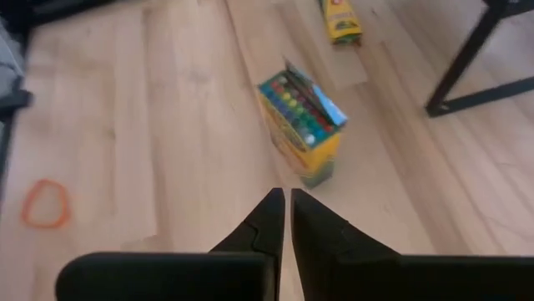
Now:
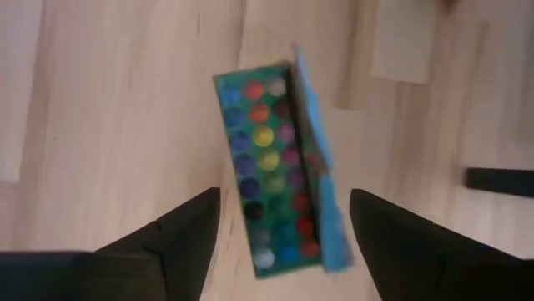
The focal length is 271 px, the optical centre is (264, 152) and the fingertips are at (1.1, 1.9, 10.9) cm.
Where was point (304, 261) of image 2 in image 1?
[328, 133]
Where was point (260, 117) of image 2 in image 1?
[281, 90]
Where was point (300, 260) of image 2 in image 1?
[326, 134]
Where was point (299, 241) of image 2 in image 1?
[321, 126]
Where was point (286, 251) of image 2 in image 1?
[318, 132]
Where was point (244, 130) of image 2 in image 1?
[277, 97]
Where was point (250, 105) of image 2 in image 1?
[275, 86]
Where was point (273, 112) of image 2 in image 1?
[285, 87]
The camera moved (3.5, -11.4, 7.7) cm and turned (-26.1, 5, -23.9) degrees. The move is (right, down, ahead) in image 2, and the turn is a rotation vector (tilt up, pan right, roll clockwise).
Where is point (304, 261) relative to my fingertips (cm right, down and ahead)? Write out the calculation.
In image 1: (328, 133)
Lens distortion: small
Without the rotation = (328, 133) rotated by (26.1, -5, 23.9) degrees = (340, 29)
Shift in y = 29 − 261 = -232 px
Pixels from centre = 29 − 152 = -123 px
Depth = (focal length × move down − pixels from centre × move ahead) ÷ shift = (271 × (-11.4) − (-123) × 7.7) ÷ (-232) = (-3089.4 − (-947.1)) ÷ (-232) = -2142.3 ÷ (-232) = 9.2 cm
Right of the camera = (x − centre x) × depth ÷ focal length = (304 − 264) × 9.2 ÷ 271 = 1.4 cm
Down from the camera = (y − centre y) × depth ÷ focal length = (261 − 152) × 9.2 ÷ 271 = 3.7 cm
Offset = (right, down, depth) − fingertips = (1.4, 3.7, 9.2) − (1.1, 1.9, 10.9) = (0.3, 1.8, -1.7) cm
If I closed now, would that point be between the fingertips? maybe
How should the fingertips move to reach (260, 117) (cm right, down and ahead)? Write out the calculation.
In image 1: (281, 90)
Lens distortion: small
Without the rotation = (281, 90) rotated by (26.1, -5, 23.9) degrees = (318, -50)
Shift in y = -50 − 117 = -167 px
Pixels from centre = -50 − 152 = -202 px
Depth = (focal length × move down − pixels from centre × move ahead) ÷ shift = (271 × (-11.4) − (-202) × 7.7) ÷ (-167) = (-3089.4 − (-1555.4)) ÷ (-167) = -1534 ÷ (-167) = 9.2 cm
Right of the camera = (x − centre x) × depth ÷ focal length = (260 − 264) × 9.2 ÷ 271 = -0.1 cm
Down from the camera = (y − centre y) × depth ÷ focal length = (117 − 152) × 9.2 ÷ 271 = -1.2 cm
Offset = (right, down, depth) − fingertips = (-0.1, -1.2, 9.2) − (1.1, 1.9, 10.9) = (-1.2, -3.1, -1.7) cm
If I closed now, would that point be between the fingertips? no
